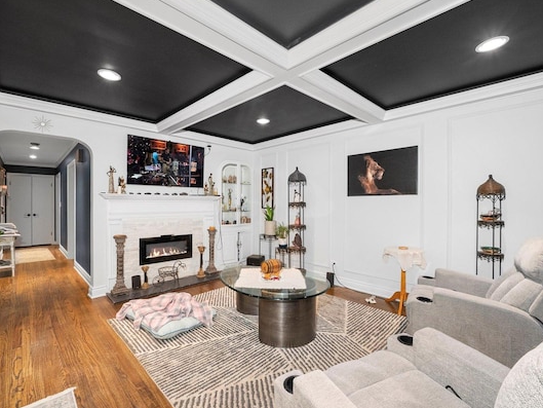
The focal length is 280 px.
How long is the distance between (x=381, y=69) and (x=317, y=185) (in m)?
2.40

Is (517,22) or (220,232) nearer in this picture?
(517,22)

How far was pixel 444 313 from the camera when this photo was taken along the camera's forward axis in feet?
7.19

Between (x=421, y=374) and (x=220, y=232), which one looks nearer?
(x=421, y=374)

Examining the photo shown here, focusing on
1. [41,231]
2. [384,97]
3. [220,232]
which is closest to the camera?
[384,97]

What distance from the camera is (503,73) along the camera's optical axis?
2.83m

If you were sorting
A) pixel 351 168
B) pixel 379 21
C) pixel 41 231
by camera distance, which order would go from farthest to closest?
pixel 41 231, pixel 351 168, pixel 379 21

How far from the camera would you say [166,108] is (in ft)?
12.1

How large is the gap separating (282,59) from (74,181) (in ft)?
18.0

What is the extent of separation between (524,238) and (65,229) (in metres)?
8.95

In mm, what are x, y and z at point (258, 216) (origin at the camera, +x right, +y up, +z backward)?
(-291, -263, -5897)

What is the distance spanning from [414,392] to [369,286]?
3058 millimetres

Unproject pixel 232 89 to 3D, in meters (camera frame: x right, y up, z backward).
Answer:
(-0.41, 1.18, -2.90)

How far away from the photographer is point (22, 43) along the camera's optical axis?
7.05ft

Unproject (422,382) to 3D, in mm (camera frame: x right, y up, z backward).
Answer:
(693, -824, -1308)

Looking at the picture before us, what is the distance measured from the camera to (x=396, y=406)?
1156 mm

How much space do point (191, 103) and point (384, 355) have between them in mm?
3270

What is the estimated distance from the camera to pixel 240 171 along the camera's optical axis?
577cm

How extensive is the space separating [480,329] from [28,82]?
181 inches

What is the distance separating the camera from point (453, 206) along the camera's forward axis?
3.48m

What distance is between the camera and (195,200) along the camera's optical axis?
4970mm

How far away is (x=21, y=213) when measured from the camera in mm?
8006

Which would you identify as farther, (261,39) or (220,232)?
(220,232)
